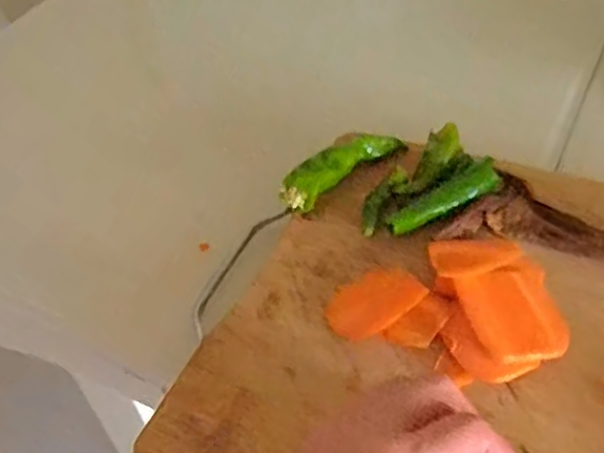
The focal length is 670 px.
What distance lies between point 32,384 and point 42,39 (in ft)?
3.118

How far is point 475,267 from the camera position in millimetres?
337

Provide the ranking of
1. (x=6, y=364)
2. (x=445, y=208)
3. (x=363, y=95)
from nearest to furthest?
(x=445, y=208), (x=363, y=95), (x=6, y=364)

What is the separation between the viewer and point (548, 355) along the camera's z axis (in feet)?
0.989

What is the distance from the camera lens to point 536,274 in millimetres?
340

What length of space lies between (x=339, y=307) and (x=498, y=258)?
86 millimetres

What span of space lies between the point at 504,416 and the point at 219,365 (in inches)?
5.19

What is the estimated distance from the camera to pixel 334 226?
1.255 feet

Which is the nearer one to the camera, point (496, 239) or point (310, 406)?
point (310, 406)

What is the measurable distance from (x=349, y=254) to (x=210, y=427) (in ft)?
0.393

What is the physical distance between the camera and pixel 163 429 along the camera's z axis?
30.1cm

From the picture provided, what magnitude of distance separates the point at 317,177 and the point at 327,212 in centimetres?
2.3

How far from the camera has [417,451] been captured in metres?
0.223

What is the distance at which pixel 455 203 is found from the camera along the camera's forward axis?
368 millimetres

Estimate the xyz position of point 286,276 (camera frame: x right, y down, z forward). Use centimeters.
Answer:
(-0.8, 2.7, 35.5)

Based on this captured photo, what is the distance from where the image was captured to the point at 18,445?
4.474 ft

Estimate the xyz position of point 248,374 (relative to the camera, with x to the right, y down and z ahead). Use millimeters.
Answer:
(-25, 70, 317)

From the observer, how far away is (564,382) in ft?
0.989

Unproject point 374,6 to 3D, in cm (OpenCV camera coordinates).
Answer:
(9.1, -27.6, 85.4)

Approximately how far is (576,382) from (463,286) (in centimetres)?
6.5

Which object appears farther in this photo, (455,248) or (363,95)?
(363,95)

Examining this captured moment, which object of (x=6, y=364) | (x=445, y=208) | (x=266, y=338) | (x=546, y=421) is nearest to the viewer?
(x=546, y=421)

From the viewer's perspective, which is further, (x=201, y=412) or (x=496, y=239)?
(x=496, y=239)
